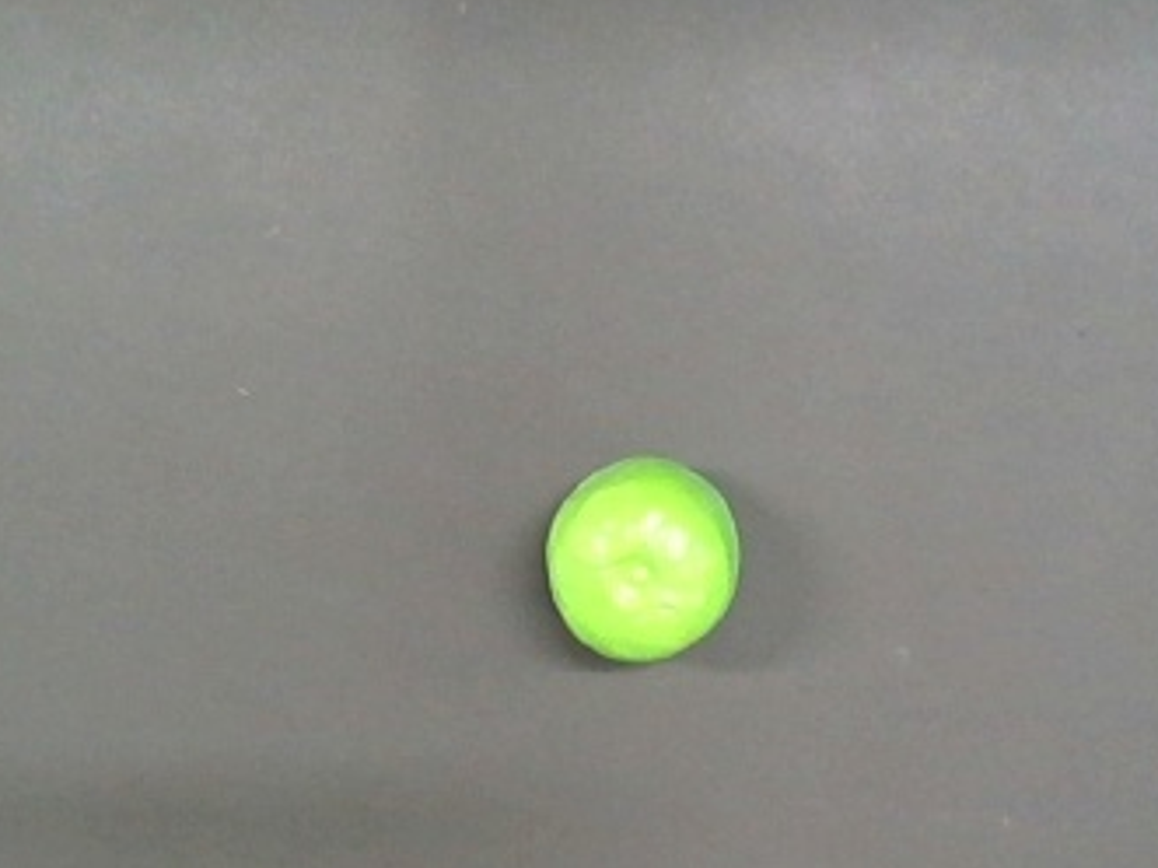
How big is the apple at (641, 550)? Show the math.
Real span ~ 7.8 cm
Edge pixels: (641, 456), (641, 663)
Apparent span = 663 - 456 = 207 px
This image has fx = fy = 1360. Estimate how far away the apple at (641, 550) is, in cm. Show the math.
Depth = focal length * real span / apparent span = 1360 * 7.8 / 207 = 51.2 cm
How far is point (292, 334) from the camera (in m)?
0.550
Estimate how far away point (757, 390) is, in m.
0.551
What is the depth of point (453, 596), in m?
0.570
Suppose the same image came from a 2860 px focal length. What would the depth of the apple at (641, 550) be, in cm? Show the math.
Depth = focal length * real span / apparent span = 2860 * 7.8 / 207 = 107.8 cm
